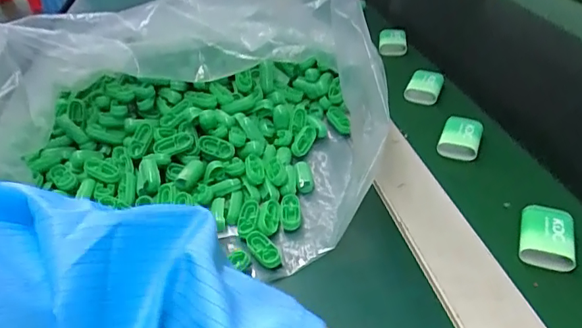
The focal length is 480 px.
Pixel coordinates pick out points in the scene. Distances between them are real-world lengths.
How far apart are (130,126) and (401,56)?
36.2 centimetres

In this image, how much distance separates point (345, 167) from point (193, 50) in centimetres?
18.1

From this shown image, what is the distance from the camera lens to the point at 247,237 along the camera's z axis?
364mm

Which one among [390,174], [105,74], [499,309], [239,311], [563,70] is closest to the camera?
[239,311]

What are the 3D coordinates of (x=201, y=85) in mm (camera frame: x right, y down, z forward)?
(-83, -73, 447)

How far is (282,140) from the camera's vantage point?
44.8 cm

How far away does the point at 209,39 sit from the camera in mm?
421

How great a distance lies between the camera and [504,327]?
300mm

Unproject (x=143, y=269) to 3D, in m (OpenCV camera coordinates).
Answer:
(-0.070, 0.050, 0.229)

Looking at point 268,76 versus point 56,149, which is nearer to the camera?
point 56,149

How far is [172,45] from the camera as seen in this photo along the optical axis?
443mm

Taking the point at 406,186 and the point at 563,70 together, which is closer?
the point at 406,186

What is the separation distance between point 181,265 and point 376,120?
20.7cm

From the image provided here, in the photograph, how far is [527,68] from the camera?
62.5 centimetres

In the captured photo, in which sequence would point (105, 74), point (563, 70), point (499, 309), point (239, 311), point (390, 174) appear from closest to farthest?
point (239, 311)
point (499, 309)
point (390, 174)
point (105, 74)
point (563, 70)

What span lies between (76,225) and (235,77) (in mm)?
286

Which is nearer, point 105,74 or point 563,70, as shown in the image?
point 105,74

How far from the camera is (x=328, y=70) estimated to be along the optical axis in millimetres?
500

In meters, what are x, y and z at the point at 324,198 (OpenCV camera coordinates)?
(0.028, 0.029, 0.404)

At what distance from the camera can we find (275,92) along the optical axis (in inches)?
19.18

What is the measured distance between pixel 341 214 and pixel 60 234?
214mm

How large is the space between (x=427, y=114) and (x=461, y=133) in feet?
0.231

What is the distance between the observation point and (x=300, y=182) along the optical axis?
0.405 metres
